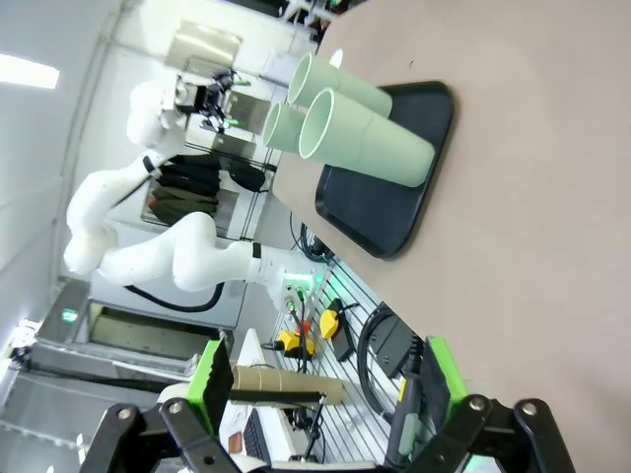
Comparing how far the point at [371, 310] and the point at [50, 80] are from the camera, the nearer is the point at [371, 310].
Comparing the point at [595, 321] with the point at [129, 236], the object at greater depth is the point at [129, 236].
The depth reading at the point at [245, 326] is 4.30 metres.
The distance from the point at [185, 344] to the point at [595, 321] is 5.79 metres.
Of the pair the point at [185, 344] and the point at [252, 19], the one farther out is the point at [185, 344].
